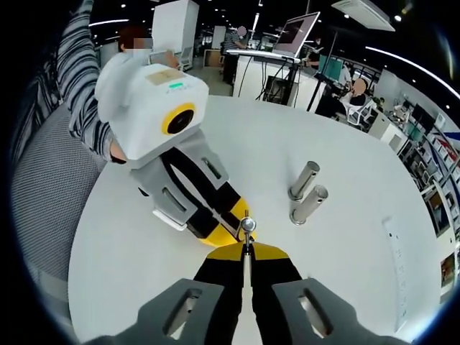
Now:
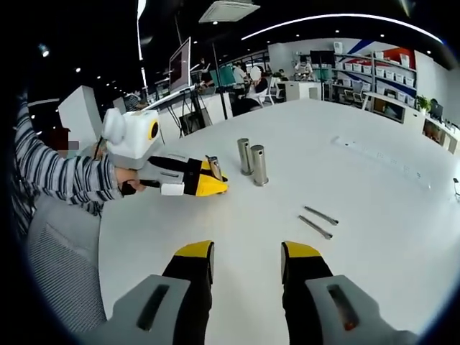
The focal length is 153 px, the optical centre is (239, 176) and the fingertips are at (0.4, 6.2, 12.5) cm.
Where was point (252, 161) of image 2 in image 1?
[307, 194]
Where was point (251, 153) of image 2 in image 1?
[311, 189]
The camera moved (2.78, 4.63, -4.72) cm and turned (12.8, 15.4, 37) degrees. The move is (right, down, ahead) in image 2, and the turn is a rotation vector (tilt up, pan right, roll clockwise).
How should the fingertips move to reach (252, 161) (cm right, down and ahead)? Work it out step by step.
In image 1: (307, 194)
Lens distortion: small
With the camera's turn undone = (307, 194) rotated by (-12.8, -15.4, -37) degrees = (273, 195)
Shift in y = 195 - 161 = 34 px
Pixels from centre = 195 - 176 = 19 px
Depth = (focal length * move down - pixels from centre * move ahead) / shift = (153 * 4.63 - 19 * (-4.72)) / 34 = (708.39 - (-89.68)) / 34 = 798.07 / 34 = 23.5 cm
Right of the camera = (x - centre x) * depth / focal length = (252 - 239) * 23.5 / 153 = 2.0 cm
Down from the camera = (y - centre y) * depth / focal length = (161 - 176) * 23.5 / 153 = -2.3 cm
From the fingertips = (right, down, depth) - fingertips = (2.0, -2.3, 23.5) - (0.4, 6.2, 12.5) = (1.6, -8.5, 11.0) cm
Between the fingers? no
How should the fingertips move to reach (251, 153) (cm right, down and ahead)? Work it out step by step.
In image 1: (311, 189)
Lens distortion: small
With the camera's turn undone = (311, 189) rotated by (-12.8, -15.4, -37) degrees = (273, 189)
Shift in y = 189 - 153 = 36 px
Pixels from centre = 189 - 176 = 13 px
Depth = (focal length * move down - pixels from centre * move ahead) / shift = (153 * 4.63 - 13 * (-4.72)) / 36 = (708.39 - (-61.36)) / 36 = 769.75 / 36 = 21.4 cm
Right of the camera = (x - centre x) * depth / focal length = (251 - 239) * 21.4 / 153 = 1.7 cm
Down from the camera = (y - centre y) * depth / focal length = (153 - 176) * 21.4 / 153 = -3.2 cm
From the fingertips = (right, down, depth) - fingertips = (1.7, -3.2, 21.4) - (0.4, 6.2, 12.5) = (1.3, -9.4, 8.9) cm
Between the fingers? no
